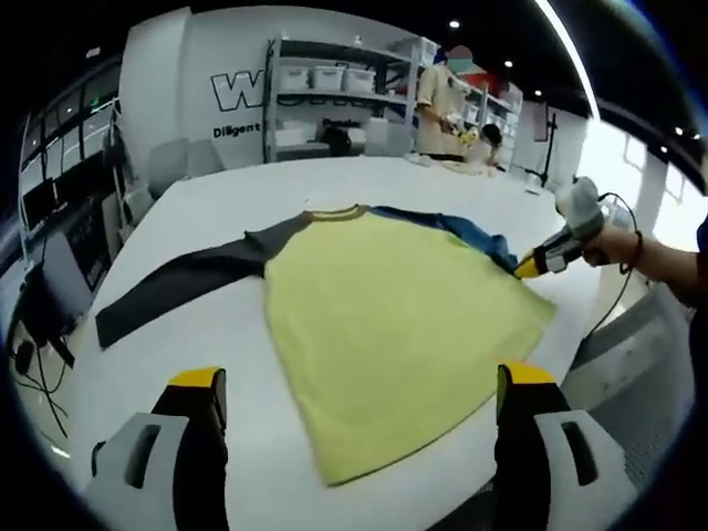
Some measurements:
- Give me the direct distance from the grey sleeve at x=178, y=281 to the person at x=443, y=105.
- 163.5 cm
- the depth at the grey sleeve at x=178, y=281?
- 26.7 cm
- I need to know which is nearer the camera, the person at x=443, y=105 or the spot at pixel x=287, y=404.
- the spot at pixel x=287, y=404
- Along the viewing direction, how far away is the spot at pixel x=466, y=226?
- 44.0 cm
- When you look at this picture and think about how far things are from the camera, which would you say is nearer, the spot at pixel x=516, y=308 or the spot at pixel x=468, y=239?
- the spot at pixel x=516, y=308
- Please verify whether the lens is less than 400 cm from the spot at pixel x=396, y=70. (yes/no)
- yes
